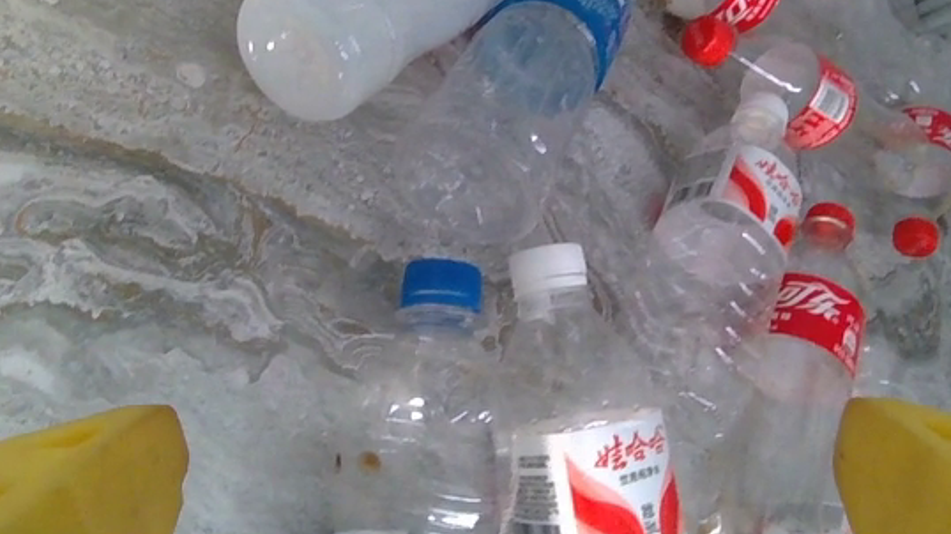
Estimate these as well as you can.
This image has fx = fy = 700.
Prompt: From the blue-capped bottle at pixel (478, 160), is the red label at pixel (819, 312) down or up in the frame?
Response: Down

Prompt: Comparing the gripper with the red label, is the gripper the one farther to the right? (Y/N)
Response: N

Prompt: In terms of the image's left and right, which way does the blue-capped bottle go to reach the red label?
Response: Right

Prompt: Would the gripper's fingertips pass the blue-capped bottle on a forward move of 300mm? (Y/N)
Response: Y

